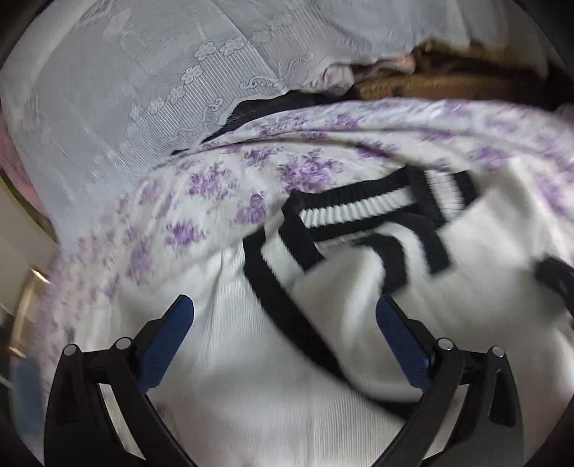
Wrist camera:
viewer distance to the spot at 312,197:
22.2 cm
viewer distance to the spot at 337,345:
12.5 cm
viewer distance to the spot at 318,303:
14.9 cm
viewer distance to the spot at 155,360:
6.4 cm
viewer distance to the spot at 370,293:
13.0 cm
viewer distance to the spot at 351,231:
18.3 cm
